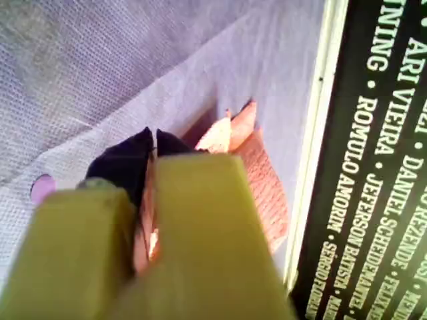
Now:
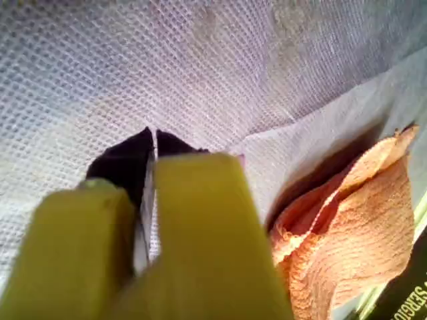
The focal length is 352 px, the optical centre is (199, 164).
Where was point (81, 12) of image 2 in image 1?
out of view
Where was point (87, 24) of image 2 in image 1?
out of view
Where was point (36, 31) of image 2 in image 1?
out of view
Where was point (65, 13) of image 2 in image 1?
out of view
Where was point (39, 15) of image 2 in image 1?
out of view
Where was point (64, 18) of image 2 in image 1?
out of view
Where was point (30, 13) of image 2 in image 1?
out of view
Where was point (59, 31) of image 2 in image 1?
out of view
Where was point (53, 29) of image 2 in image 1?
out of view
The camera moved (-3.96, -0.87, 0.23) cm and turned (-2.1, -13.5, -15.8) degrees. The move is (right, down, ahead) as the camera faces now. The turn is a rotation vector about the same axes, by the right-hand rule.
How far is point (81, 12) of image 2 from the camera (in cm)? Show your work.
Match in image 1: out of view, so can't triangulate
Depth by eye ≈ 6.8 cm
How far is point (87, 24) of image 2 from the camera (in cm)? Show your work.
Match in image 1: out of view, so can't triangulate
Depth by eye ≈ 6.9 cm
